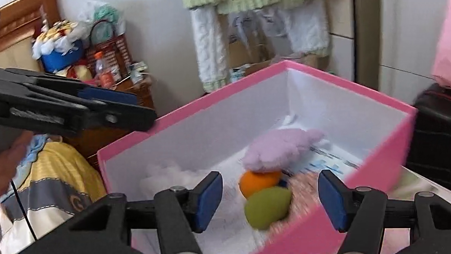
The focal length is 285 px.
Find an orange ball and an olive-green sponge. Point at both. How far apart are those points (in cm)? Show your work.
Orange ball: at (259, 183), depth ≈ 31.4 cm
Olive-green sponge: at (266, 208), depth ≈ 28.6 cm
Difference in the image plane ≈ 2.2 cm
Depth difference = 31.4 - 28.6 = 2.8 cm
Distance = sqrt(difference in the image plane^2 + depth difference^2) = sqrt(2.2^2 + 2.8^2) = 3.6 cm
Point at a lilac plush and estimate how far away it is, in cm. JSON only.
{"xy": [283, 150], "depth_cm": 31.0}
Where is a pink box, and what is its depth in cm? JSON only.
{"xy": [196, 128], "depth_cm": 35.0}
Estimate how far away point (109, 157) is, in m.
0.278
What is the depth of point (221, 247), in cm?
28.0
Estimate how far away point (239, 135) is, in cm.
40.5
